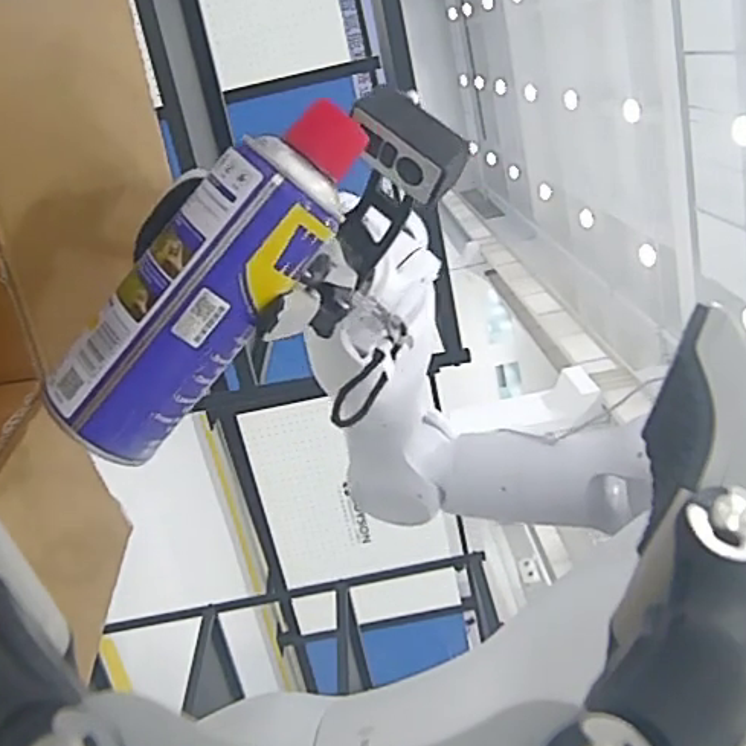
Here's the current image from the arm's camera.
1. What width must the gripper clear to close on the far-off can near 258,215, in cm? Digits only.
6.0
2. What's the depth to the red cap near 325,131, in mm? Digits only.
342
